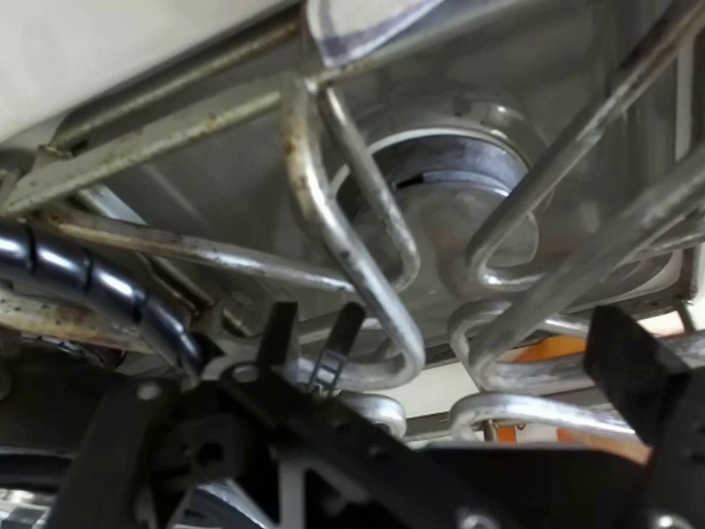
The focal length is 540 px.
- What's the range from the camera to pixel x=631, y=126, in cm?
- Looking through the camera, pixel x=631, y=126 is about 20.3 cm away.
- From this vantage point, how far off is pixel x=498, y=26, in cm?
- The range from the camera to pixel x=498, y=26 is 17.4 cm.
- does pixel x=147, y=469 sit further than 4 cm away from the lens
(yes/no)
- yes
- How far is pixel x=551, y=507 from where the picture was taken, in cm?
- From the viewpoint of this photo, pixel x=551, y=507 is 8.3 cm away.
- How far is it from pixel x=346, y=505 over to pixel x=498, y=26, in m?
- Taking depth into account, pixel x=346, y=505 and pixel x=498, y=26 are 0.153 m apart.
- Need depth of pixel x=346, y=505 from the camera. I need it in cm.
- Measured from the camera, pixel x=346, y=505 is 8.3 cm away.
